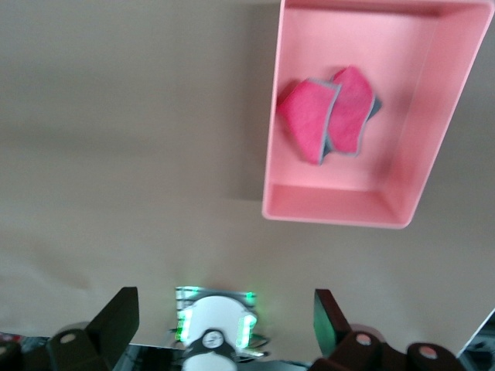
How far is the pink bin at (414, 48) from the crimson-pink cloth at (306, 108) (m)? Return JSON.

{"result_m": 0.184}

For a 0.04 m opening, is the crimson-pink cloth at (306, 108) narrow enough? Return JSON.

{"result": false}

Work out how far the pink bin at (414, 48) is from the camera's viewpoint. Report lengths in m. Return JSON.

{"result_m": 0.447}

